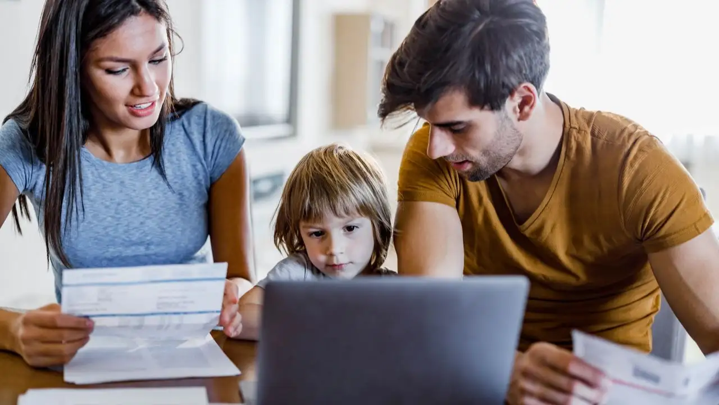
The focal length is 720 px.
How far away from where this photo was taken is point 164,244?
1.53m

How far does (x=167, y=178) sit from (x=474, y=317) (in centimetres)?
93

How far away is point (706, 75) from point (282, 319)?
11.0 ft

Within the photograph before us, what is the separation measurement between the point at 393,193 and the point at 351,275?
0.30 meters

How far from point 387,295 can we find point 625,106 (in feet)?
10.5

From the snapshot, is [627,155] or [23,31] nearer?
[627,155]

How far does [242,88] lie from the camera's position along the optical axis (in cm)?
304

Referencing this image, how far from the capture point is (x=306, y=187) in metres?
1.42

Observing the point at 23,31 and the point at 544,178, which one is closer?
the point at 544,178

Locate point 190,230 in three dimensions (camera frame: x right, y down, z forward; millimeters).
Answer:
(-362, 61, 1546)

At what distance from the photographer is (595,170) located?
1299 millimetres

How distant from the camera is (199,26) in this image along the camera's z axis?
2.78m

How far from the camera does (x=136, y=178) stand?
1.49 metres

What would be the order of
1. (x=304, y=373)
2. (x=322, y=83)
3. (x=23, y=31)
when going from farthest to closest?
(x=322, y=83)
(x=23, y=31)
(x=304, y=373)

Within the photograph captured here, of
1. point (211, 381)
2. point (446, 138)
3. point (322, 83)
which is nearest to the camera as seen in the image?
point (211, 381)

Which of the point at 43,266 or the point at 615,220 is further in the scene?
the point at 43,266

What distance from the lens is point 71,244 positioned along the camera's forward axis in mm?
1452

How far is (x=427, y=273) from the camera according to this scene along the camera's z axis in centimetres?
137

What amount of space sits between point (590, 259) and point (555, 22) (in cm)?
267

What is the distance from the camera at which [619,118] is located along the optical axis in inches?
52.9

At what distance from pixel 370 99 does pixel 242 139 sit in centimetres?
256

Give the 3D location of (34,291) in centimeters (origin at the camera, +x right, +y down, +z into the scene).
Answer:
(-99, 27, 219)

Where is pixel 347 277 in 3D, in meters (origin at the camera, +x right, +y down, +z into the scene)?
(-0.02, 0.15, 1.41)
